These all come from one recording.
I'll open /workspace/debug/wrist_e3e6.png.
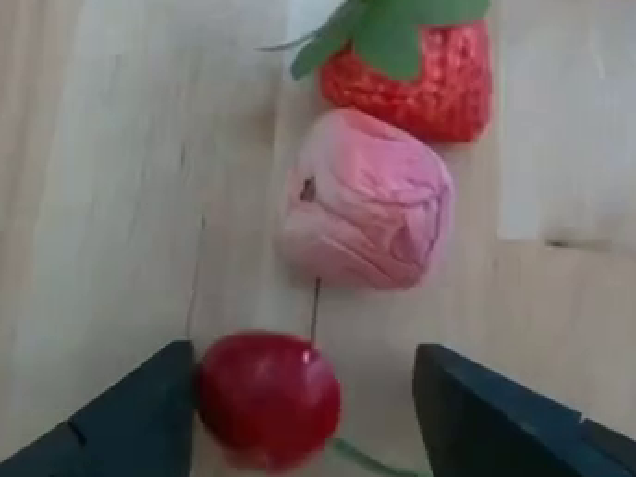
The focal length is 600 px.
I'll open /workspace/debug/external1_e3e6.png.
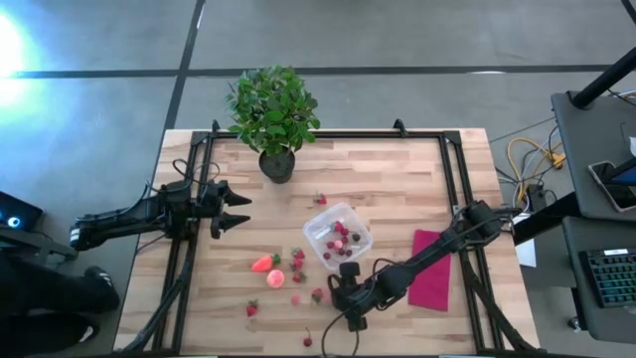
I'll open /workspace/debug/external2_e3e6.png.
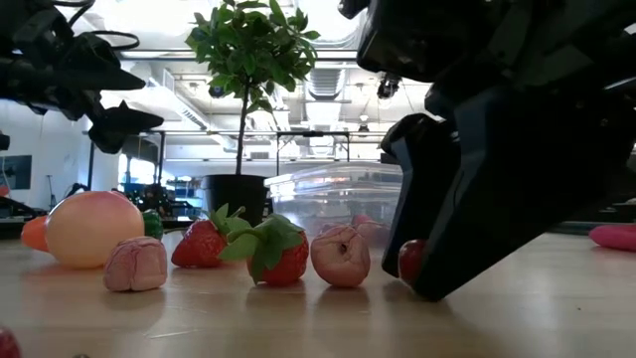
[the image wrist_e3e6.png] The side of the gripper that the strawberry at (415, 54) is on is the right.
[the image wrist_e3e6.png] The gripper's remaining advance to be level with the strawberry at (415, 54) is 9 mm.
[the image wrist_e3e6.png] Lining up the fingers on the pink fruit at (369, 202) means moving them 6 mm right and 31 mm up.
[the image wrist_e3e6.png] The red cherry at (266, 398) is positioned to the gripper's left.
